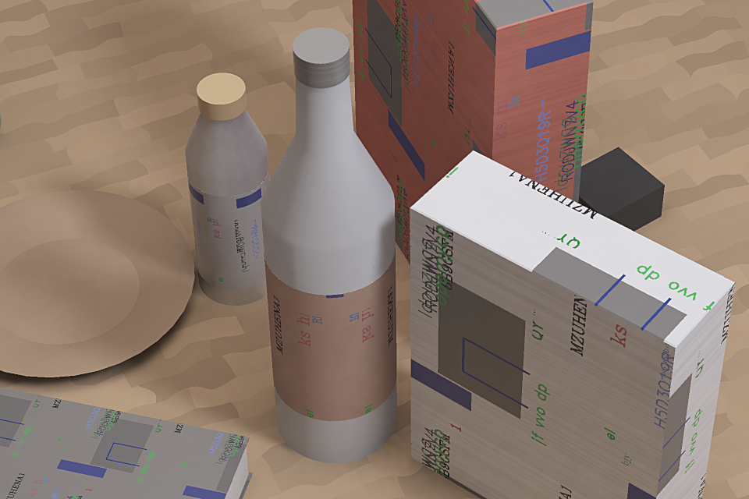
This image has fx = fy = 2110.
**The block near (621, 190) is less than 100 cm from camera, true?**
no

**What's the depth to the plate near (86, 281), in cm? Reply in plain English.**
141 cm from the camera.

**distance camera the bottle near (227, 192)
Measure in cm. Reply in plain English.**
Looks like 132 cm.

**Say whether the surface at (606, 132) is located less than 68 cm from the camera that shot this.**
no

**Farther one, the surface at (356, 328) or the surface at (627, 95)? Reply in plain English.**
It would be the surface at (627, 95).

